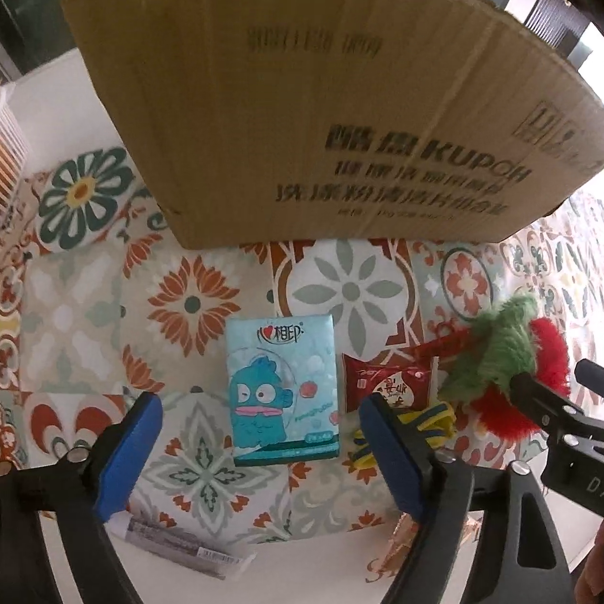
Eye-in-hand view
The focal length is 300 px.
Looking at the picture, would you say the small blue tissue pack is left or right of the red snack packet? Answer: Left
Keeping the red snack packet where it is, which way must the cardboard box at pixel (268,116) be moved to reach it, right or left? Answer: Right
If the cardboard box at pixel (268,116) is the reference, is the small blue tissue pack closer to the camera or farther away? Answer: Farther
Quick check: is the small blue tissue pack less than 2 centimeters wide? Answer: No
